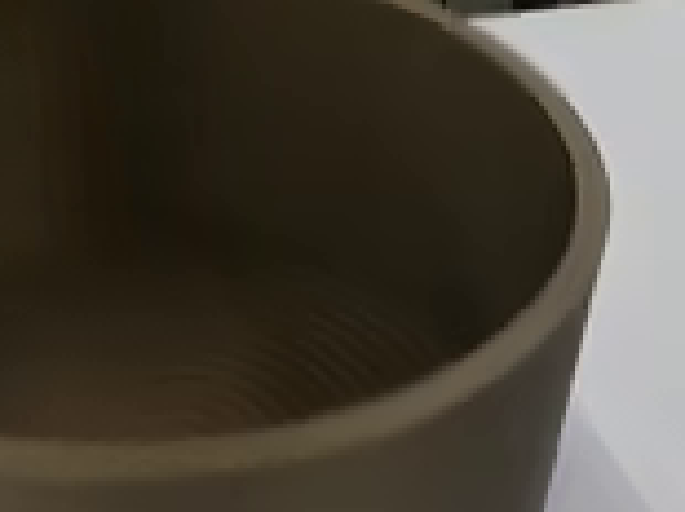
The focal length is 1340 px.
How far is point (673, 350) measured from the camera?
40.6cm

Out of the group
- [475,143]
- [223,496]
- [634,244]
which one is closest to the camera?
[223,496]

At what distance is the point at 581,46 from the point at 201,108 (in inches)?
10.59

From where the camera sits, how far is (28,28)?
0.312 meters

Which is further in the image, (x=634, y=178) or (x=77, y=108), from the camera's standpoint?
(x=634, y=178)

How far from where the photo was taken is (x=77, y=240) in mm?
347

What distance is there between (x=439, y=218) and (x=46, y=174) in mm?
97

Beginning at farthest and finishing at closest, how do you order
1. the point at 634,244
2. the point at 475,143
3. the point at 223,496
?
the point at 634,244, the point at 475,143, the point at 223,496

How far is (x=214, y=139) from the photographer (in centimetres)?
33.8

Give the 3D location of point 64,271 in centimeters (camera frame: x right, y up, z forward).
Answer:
(-7.1, -0.4, 35.1)

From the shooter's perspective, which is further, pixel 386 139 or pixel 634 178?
pixel 634 178

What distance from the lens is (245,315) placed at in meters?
0.358

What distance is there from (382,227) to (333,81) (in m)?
0.038

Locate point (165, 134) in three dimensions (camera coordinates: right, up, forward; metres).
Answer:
(-0.043, 0.030, 0.337)

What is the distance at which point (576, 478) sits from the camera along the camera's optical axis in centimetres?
33.9

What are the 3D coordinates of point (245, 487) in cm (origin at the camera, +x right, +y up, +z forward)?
(-1.4, -3.3, 19.4)

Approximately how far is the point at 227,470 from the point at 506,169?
12.0 cm

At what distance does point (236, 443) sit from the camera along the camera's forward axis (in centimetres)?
19.4

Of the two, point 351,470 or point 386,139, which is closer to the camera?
point 351,470

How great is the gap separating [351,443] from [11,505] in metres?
0.048

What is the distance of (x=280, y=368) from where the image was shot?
354mm

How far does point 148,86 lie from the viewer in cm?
32.9

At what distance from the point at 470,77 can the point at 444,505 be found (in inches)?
4.33
